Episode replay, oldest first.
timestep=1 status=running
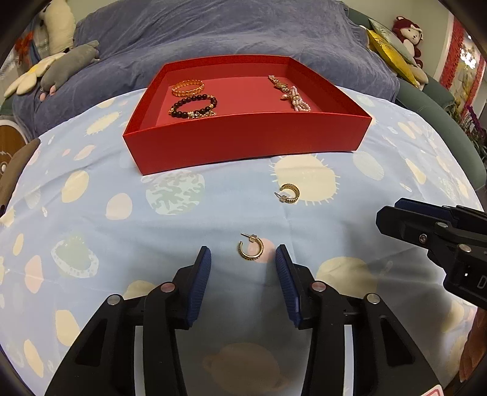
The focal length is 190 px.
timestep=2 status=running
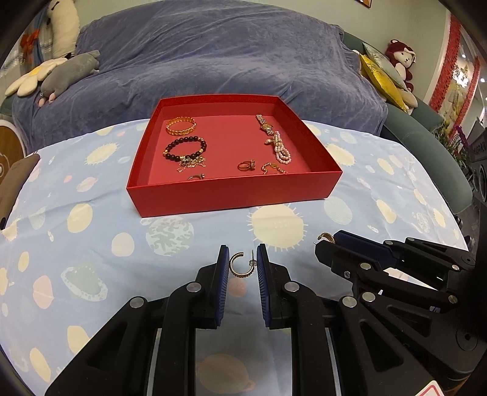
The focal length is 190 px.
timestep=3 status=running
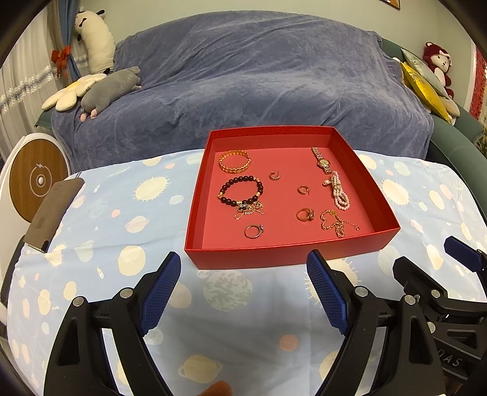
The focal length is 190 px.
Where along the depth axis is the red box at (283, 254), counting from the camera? That's 17.9 cm.
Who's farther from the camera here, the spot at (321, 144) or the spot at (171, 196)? The spot at (321, 144) sits farther back.
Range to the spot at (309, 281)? 18.9 cm, roughly.
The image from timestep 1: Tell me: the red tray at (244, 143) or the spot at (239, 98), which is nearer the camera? The red tray at (244, 143) is in front.
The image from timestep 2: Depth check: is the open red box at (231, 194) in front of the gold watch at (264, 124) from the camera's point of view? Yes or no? yes
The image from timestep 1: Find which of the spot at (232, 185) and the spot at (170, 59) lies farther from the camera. The spot at (170, 59).
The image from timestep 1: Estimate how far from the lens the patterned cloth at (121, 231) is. That's 12.8 cm.
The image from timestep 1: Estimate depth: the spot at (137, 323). The spot at (137, 323) sits about 6.2 cm away.
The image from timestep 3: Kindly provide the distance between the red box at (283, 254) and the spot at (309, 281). approx 5.0 cm
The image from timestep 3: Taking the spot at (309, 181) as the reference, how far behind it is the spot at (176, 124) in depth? The spot at (176, 124) is farther by 41.9 cm.
